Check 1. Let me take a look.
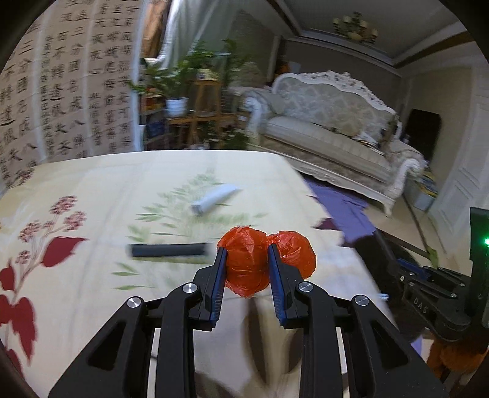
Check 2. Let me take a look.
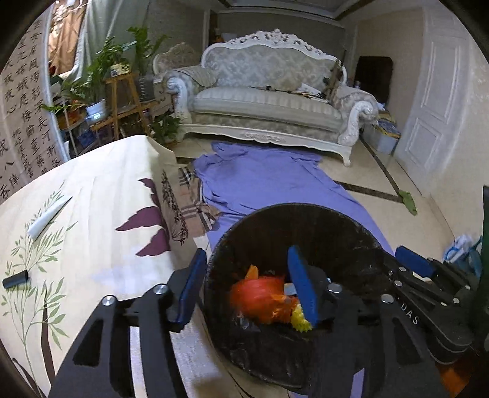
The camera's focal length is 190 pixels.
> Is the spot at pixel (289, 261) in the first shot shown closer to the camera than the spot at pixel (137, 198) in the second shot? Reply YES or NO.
YES
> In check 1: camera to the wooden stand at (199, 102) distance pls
113.8 centimetres
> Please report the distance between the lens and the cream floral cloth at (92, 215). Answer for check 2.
16.5 centimetres
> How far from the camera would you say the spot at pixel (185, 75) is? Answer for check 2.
124.2 centimetres
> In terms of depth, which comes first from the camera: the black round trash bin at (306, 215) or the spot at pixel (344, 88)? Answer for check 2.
the black round trash bin at (306, 215)
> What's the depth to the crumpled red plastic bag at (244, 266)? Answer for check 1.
11.2 centimetres
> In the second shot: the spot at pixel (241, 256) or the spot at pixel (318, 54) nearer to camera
the spot at pixel (241, 256)
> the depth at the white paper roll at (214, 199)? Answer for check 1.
25.9 centimetres
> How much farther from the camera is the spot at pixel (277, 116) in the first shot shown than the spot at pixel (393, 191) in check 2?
33.5 centimetres
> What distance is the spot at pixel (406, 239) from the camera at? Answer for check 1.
124.4 centimetres
